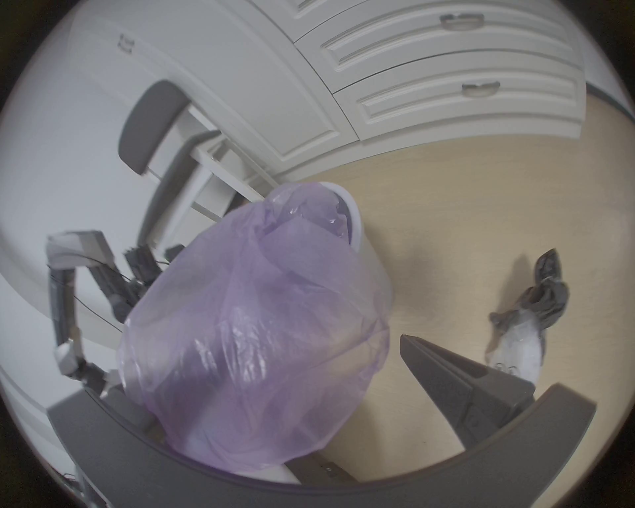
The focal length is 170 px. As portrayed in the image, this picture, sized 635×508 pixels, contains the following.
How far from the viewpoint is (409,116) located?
14.75 inches

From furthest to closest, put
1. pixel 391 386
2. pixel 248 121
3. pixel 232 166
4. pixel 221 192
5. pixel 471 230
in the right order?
pixel 221 192 > pixel 232 166 > pixel 248 121 > pixel 471 230 > pixel 391 386

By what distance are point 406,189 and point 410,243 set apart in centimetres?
17.3

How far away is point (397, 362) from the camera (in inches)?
10.79

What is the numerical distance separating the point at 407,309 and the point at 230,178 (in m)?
0.493

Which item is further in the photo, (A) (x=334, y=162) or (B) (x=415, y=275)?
(A) (x=334, y=162)

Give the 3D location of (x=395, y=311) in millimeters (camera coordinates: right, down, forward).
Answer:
(157, 115, 321)

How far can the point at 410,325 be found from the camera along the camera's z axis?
0.953ft

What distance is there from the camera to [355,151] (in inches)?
22.29

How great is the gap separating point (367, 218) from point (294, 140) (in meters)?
0.419

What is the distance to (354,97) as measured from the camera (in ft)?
1.227

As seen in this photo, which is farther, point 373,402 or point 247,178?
point 247,178

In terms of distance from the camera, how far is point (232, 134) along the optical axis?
1.940 ft

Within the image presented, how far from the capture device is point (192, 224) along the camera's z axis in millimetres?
900

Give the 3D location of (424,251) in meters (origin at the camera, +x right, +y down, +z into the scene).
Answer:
(0.232, -0.007, 0.334)

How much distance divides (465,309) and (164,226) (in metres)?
0.718

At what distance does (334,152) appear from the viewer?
59.7cm

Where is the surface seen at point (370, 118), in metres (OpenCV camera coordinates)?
(0.161, -0.411, 0.423)

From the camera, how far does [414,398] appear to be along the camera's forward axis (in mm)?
222

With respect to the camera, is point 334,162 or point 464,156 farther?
point 334,162

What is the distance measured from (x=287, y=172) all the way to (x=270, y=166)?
3.52 inches

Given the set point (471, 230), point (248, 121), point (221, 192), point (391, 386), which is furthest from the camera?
point (221, 192)

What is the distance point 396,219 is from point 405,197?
0.074 metres
